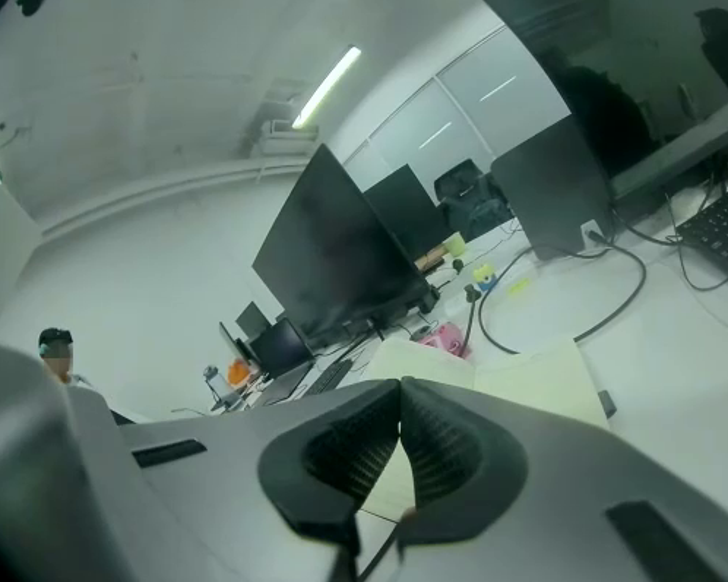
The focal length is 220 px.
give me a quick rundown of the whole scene It's a tilted wide-angle view of an office with monitors, keyboards, cables and small items on a white desk. A dark two-fingered gripper is in the foreground over an open notebook with blank pages. A person in a dark cap is off to the left, and there's an office chair near a glass partition at the back.
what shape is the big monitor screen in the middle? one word Rectangular
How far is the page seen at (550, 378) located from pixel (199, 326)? 116.6 inches
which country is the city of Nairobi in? Nairobi is in Kenya.
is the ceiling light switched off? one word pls No
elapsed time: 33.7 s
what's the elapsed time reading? The elapsed time is 33.7 s.
